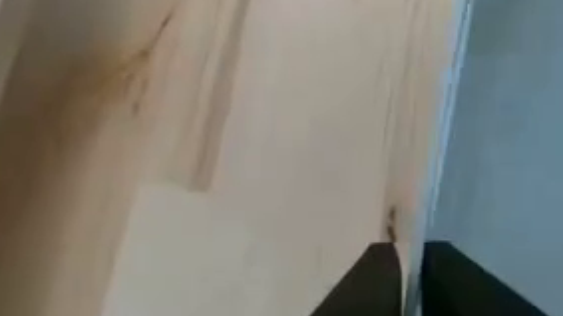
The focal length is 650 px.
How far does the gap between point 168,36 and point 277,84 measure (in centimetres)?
3.8

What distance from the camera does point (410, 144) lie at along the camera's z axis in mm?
183

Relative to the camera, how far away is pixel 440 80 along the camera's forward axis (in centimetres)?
18.6

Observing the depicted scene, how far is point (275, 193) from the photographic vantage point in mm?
184

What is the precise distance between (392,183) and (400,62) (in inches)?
1.48

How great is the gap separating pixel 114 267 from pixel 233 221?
3.5cm

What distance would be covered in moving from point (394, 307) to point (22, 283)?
5.34 inches

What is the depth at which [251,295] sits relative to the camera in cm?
17.6

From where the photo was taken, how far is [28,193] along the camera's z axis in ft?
0.628

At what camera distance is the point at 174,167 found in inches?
7.44

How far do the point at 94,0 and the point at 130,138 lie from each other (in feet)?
0.157

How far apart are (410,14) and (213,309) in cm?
10.4

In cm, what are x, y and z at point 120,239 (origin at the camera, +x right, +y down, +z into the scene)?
(-4.4, 2.3, 18.5)

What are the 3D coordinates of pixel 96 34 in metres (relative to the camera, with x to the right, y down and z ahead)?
(-0.056, -0.038, 0.204)

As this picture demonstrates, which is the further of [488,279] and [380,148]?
[380,148]

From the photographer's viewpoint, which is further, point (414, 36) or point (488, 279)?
point (414, 36)

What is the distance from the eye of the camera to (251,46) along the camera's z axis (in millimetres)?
198

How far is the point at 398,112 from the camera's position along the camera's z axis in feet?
0.611

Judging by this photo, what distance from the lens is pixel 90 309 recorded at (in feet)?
0.591

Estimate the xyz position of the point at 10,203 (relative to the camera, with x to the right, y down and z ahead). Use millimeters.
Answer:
(-76, 13, 191)
